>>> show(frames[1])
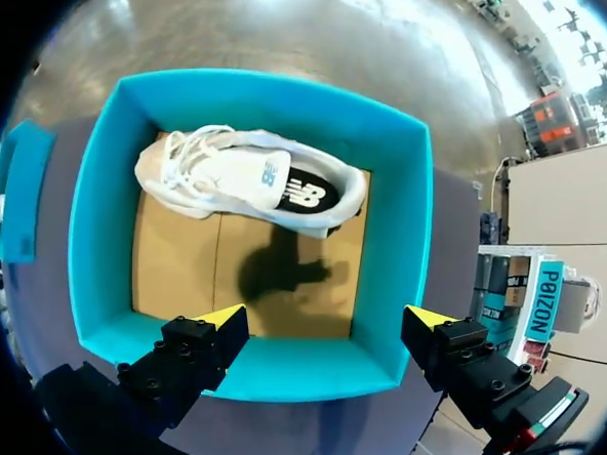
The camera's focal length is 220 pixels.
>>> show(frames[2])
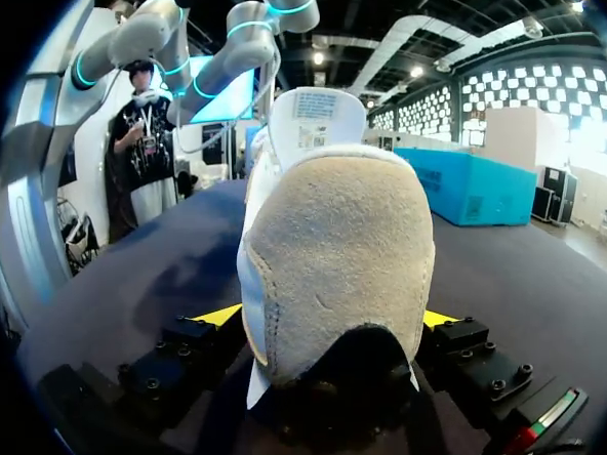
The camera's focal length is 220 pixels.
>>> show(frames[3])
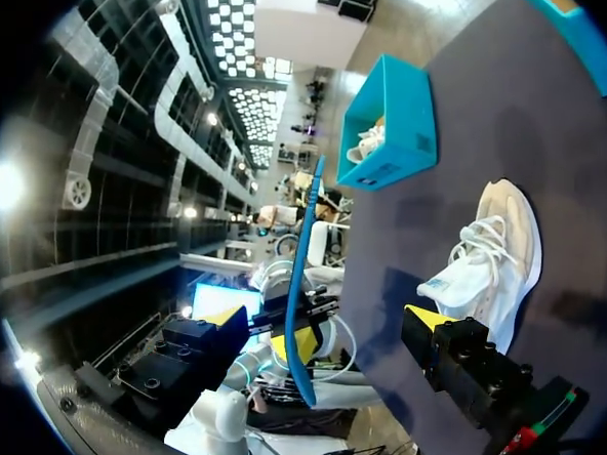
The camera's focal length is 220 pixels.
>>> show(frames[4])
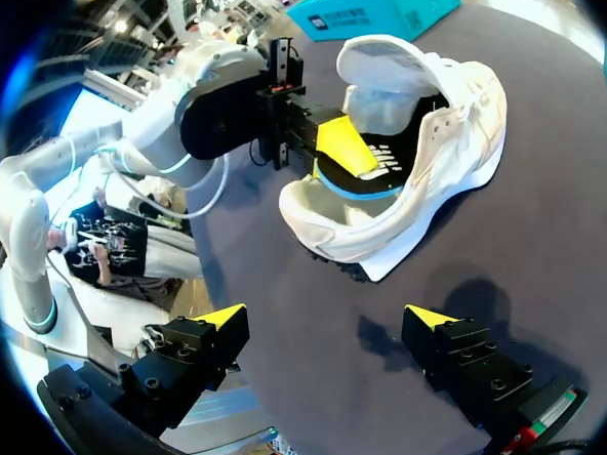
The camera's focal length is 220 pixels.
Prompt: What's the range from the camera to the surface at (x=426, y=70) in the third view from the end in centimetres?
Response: ~483.9 centimetres.

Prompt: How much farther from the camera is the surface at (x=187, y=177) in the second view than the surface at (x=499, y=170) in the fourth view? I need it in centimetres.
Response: 306.3 centimetres.

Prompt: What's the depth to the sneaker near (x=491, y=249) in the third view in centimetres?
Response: ~17.5 centimetres.

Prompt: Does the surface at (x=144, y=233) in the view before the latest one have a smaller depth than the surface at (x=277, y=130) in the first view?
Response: No.

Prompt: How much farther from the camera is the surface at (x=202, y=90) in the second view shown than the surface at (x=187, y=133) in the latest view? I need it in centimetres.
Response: 30.4 centimetres.

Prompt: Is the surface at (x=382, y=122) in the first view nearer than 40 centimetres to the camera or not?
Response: Yes.

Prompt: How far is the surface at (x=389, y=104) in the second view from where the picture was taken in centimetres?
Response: ~701.3 centimetres.

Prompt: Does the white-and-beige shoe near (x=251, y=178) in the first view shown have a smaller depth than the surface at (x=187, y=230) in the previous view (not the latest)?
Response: Yes.

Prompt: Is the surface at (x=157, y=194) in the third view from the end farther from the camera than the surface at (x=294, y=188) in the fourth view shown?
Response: Yes.

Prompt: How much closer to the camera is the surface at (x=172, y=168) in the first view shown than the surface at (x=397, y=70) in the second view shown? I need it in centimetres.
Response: 536.4 centimetres.

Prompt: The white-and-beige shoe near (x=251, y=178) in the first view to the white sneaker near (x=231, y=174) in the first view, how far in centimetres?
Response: ~2.3 centimetres.

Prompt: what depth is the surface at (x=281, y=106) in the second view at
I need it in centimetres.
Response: ~14.1 centimetres.

